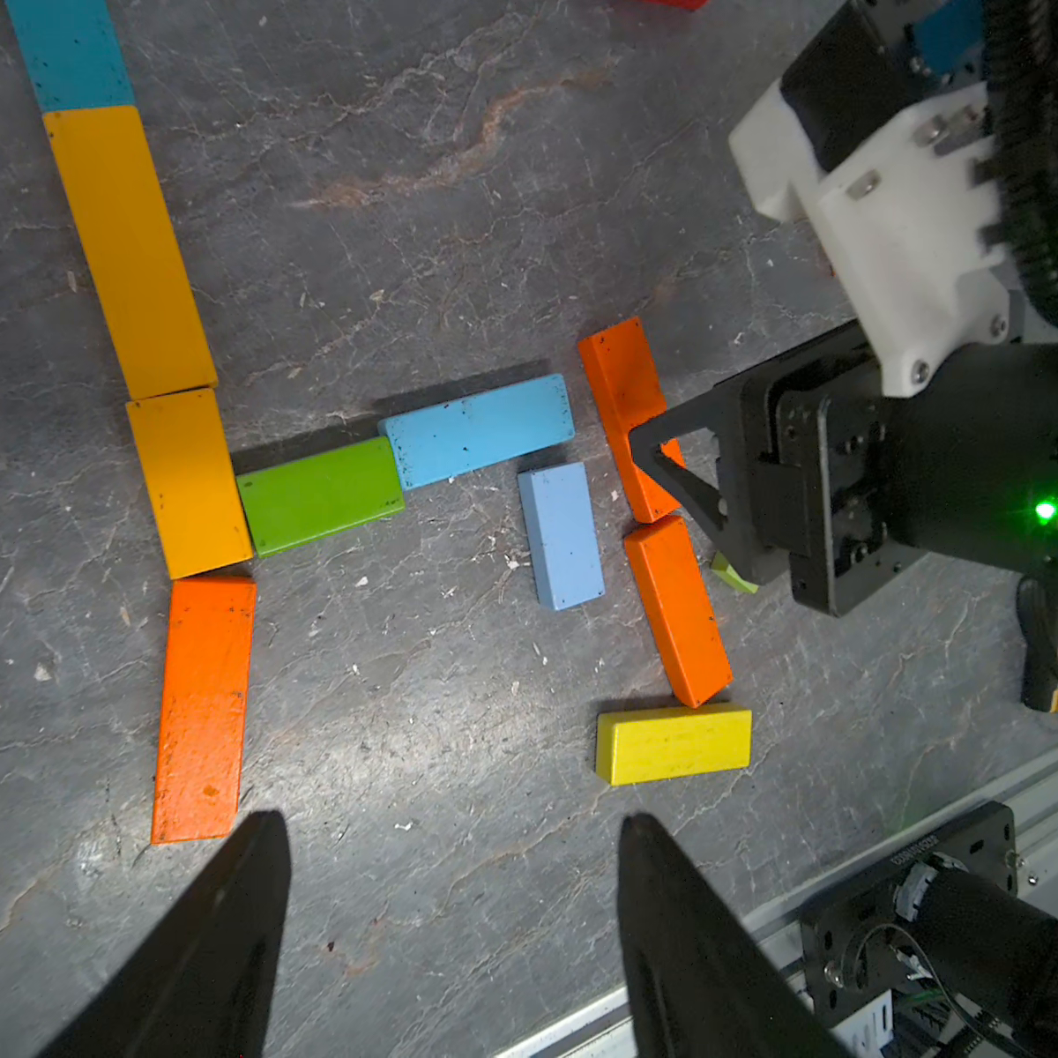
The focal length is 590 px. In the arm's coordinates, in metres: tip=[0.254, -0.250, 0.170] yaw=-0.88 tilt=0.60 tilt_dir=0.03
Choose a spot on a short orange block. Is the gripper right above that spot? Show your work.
Short orange block: at (626, 387)
Spot straight below the gripper: (300, 642)
Offset right in the image: about 0.148 m
Offset up in the image: about 0.104 m
Image right, in the arm's axes = (cos(yaw), sin(yaw)) = (cos(-0.88), sin(-0.88)) = (0.637, -0.771)
Image up, in the arm's axes = (-sin(yaw), cos(yaw)) = (0.771, 0.637)
Move = offset right * image right + offset up * image up = 0.148 * (0.637, -0.771) + 0.104 * (0.771, 0.637) = (0.174, -0.048) m
New position = tip + move = (0.254, -0.250) + (0.174, -0.048) = (0.428, -0.298) m
Length of the move = sqrt(0.174^2 + (-0.048)^2) = 0.180 m
Lined up (within 0.02 m)? 0.180 >= 0.02, so no
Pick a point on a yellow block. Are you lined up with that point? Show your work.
Yellow block: at (102, 156)
Spot straight below the gripper: (300, 642)
Offset right in the image: about -0.068 m
Offset up in the image: about 0.161 m
Image right, in the arm's axes = (cos(yaw), sin(yaw)) = (cos(-0.88), sin(-0.88)) = (0.637, -0.771)
Image up, in the arm's axes = (-sin(yaw), cos(yaw)) = (0.771, 0.637)
Move = offset right * image right + offset up * image up = -0.068 * (0.637, -0.771) + 0.161 * (0.771, 0.637) = (0.081, 0.155) m
New position = tip + move = (0.254, -0.250) + (0.081, 0.155) = (0.335, -0.095) m
Length of the move = sqrt(0.081^2 + 0.155^2) = 0.175 m
Lined up (within 0.02 m)? 0.175 >= 0.02, so no
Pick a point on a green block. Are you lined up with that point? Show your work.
Green block: at (326, 494)
Spot straight below the gripper: (300, 642)
Offset right in the image: about 0.007 m
Offset up in the image: about 0.056 m
Image right, in the arm's axes = (cos(yaw), sin(yaw)) = (cos(-0.88), sin(-0.88)) = (0.637, -0.771)
Image up, in the arm's axes = (-sin(yaw), cos(yaw)) = (0.771, 0.637)
Move = offset right * image right + offset up * image up = 0.007 * (0.637, -0.771) + 0.056 * (0.771, 0.637) = (0.048, 0.030) m
New position = tip + move = (0.254, -0.250) + (0.048, 0.030) = (0.302, -0.220) m
Length of the move = sqrt(0.048^2 + 0.030^2) = 0.057 m
Lined up (within 0.02 m)? 0.057 >= 0.02, so no
